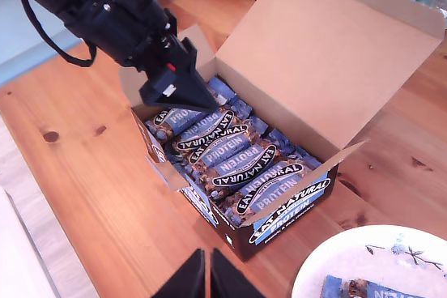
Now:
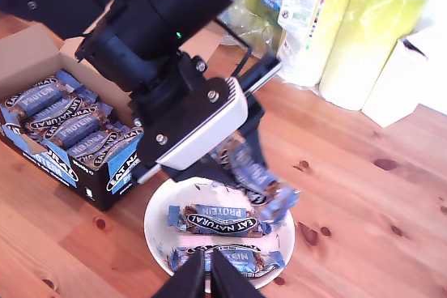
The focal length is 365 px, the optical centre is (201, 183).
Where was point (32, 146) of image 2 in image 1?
[174, 180]
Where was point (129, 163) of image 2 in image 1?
[279, 212]
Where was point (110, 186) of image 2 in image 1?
[254, 238]
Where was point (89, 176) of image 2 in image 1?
[230, 228]
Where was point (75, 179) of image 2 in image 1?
[215, 221]
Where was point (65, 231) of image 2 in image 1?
hidden
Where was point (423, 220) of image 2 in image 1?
out of view
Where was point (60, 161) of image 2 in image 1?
[201, 200]
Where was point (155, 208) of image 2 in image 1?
[307, 276]
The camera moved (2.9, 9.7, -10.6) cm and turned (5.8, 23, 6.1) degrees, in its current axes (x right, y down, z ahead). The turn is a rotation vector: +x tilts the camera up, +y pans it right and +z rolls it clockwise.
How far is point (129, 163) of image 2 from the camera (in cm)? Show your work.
Same point in image 1: (279, 212)
Lens distortion: small
Corrected for the turn = (279, 212) rotated by (-5.8, -23, -6.1) degrees = (135, 249)
Disparity in y = 249 − 163 = 86 px
Pixels from centre = 249 − 183 = 66 px
Depth = (focal length × move down − pixels from centre × move ahead) ÷ disparity = (365 × 9.7 − 66 × (-10.6)) ÷ 86 = (3540.5 − (-699.6)) ÷ 86 = 4240.1 ÷ 86 = 49.3 cm
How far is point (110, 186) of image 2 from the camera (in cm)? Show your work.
Same point in image 1: (254, 238)
Lens distortion: small
Corrected for the turn = (254, 238) rotated by (-5.8, -23, -6.1) degrees = (113, 280)
Disparity in y = 280 − 186 = 94 px
Pixels from centre = 280 − 183 = 97 px
Depth = (focal length × move down − pixels from centre × move ahead) ÷ disparity = (365 × 9.7 − 97 × (-10.6)) ÷ 94 = (3540.5 − (-1028.2)) ÷ 94 = 4568.7 ÷ 94 = 48.6 cm
